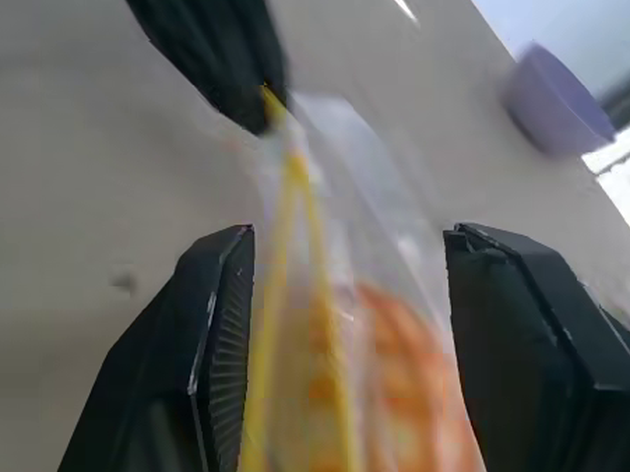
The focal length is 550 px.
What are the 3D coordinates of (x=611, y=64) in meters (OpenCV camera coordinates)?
(0.446, -0.258, 0.819)

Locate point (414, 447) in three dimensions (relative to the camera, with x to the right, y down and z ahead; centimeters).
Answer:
(3.1, 6.7, 18.0)

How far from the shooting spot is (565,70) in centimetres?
58.2

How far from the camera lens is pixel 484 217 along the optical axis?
0.392 m

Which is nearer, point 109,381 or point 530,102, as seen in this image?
point 109,381

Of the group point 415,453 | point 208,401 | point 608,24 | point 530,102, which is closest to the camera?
point 208,401

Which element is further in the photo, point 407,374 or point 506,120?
point 506,120

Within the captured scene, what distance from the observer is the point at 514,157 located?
1.650ft

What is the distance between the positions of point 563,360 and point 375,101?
13.11 inches

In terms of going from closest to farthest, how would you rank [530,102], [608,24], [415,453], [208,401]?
[208,401] < [415,453] < [530,102] < [608,24]

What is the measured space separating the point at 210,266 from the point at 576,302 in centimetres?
4.8

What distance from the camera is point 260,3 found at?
148mm

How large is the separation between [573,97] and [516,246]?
58.4 centimetres

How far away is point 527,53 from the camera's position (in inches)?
21.29

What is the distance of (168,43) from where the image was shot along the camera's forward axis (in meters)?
0.144

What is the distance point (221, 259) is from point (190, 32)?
0.286ft

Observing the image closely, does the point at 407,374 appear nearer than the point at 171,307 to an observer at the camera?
No

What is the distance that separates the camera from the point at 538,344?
65 millimetres

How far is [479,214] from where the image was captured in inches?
15.35

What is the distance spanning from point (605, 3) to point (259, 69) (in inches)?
33.66

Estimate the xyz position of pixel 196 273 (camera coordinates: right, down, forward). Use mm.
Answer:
(-16, 5, 76)

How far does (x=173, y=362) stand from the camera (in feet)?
0.208

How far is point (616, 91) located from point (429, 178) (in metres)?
0.618
